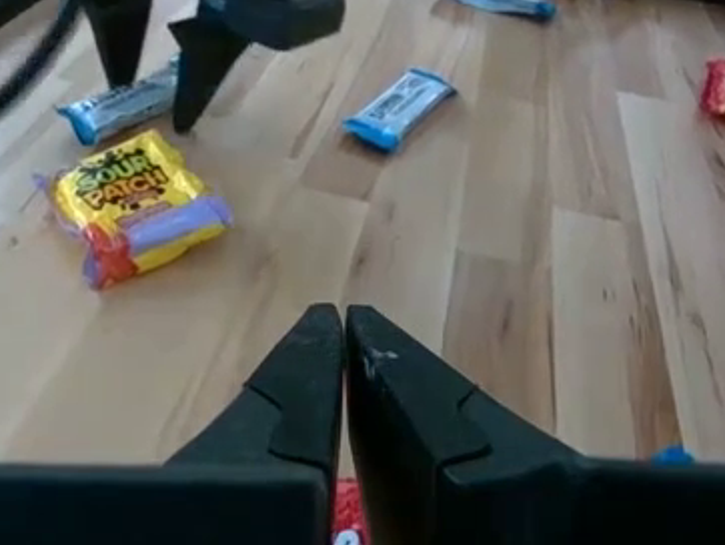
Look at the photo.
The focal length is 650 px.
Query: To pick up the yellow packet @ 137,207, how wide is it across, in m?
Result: Approximately 0.059 m.
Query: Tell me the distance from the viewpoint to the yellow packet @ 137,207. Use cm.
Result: Approximately 27.8 cm.
